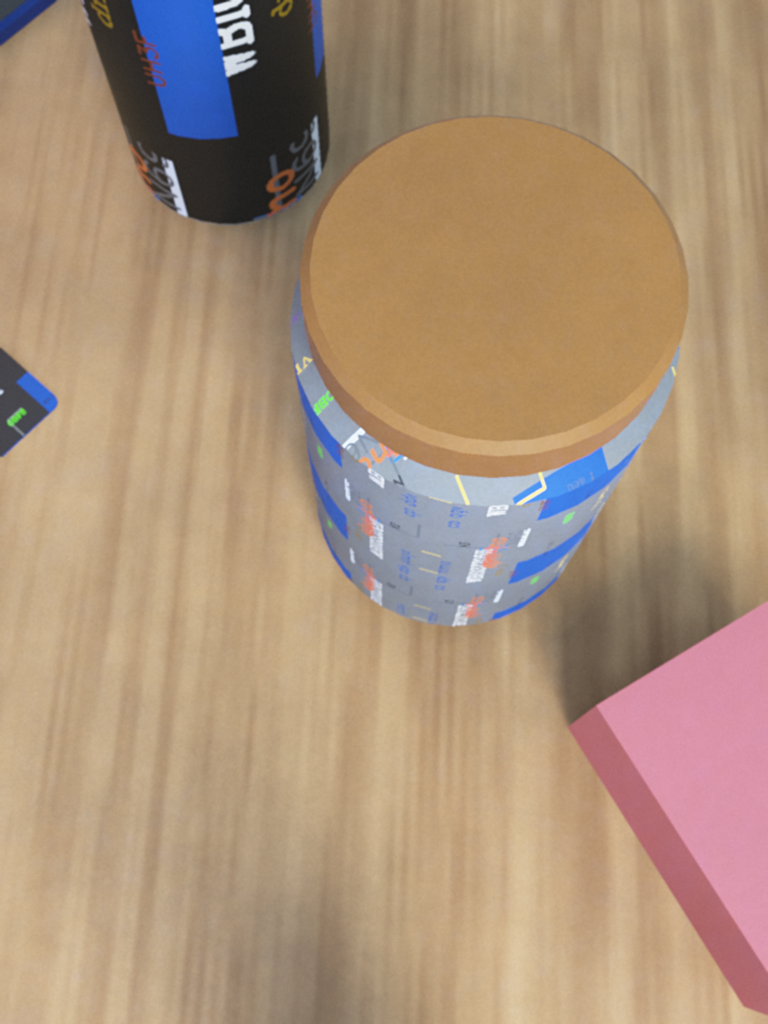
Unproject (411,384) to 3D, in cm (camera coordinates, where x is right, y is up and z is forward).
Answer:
(0.5, 2.3, 19.0)

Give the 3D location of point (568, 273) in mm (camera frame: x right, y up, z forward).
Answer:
(34, 45, 197)

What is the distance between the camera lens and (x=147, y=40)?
27.2 cm

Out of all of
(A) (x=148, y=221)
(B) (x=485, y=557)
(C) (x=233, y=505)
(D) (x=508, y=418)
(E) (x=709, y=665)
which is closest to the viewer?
(D) (x=508, y=418)

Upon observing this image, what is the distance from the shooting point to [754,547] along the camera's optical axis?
12.47 inches

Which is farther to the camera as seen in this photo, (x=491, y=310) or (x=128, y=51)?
(x=128, y=51)

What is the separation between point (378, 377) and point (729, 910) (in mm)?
152

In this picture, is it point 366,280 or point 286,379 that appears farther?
point 286,379

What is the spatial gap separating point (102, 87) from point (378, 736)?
0.24m

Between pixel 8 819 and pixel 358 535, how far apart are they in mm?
130

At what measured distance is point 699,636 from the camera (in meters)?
0.31

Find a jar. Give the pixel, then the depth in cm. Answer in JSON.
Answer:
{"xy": [480, 357], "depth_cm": 19.2}

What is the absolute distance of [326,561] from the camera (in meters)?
0.31

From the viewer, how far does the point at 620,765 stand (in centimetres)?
26.7

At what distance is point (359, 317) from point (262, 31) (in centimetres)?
12.3

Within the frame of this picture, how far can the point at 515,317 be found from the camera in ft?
0.64

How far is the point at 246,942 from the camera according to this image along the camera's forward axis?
11.04 inches

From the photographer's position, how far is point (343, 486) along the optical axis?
0.23 metres
